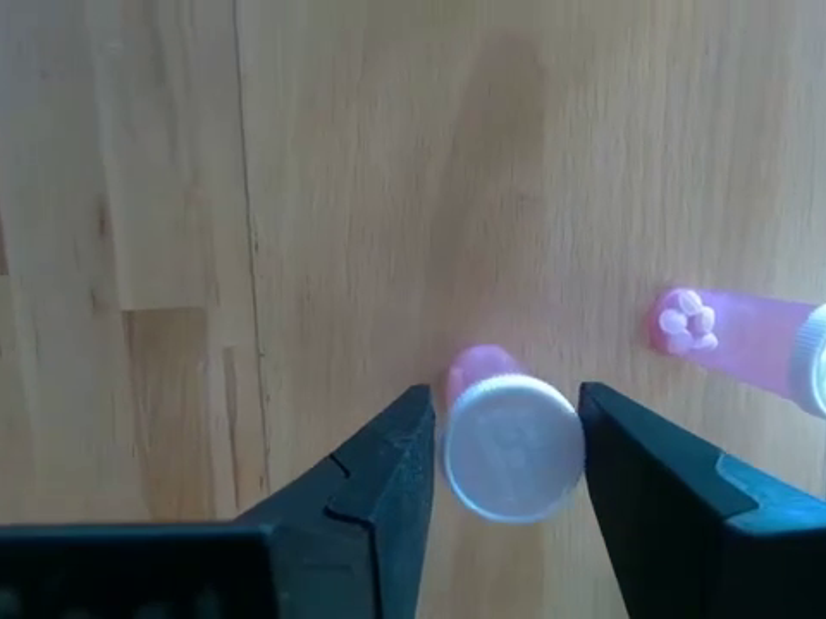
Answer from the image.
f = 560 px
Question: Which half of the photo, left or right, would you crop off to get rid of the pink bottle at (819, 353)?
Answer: right

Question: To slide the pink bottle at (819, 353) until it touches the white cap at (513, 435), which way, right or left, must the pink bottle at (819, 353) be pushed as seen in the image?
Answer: left

